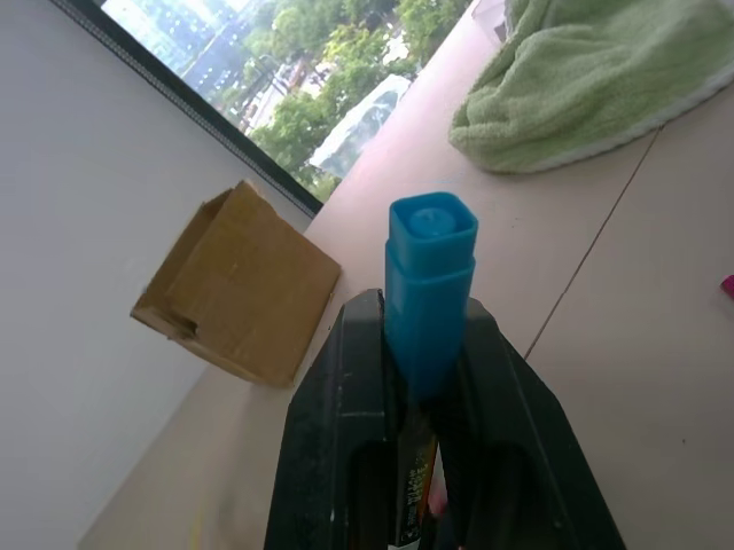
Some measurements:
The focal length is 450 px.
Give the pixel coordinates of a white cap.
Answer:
not in view
